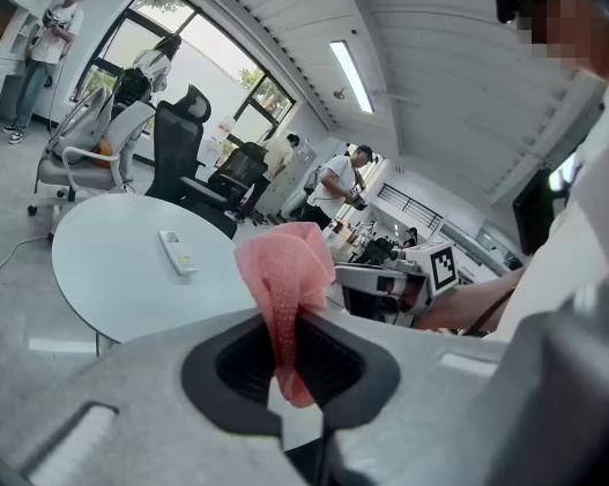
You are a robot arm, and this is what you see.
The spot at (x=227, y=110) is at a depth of 7.9 feet.
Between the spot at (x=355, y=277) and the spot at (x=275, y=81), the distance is 12.9 feet.
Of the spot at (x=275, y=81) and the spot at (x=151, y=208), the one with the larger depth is the spot at (x=275, y=81).
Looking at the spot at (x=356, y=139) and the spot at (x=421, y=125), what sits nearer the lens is the spot at (x=421, y=125).
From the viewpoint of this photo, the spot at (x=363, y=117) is 9.0 feet away.
